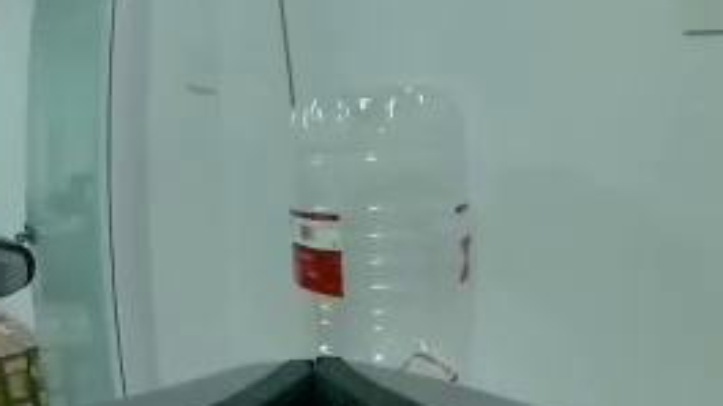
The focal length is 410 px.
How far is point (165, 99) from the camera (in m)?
0.871
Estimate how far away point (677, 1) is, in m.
0.506
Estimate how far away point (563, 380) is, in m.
0.594
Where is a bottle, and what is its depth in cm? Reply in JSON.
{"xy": [380, 162], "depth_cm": 46.9}
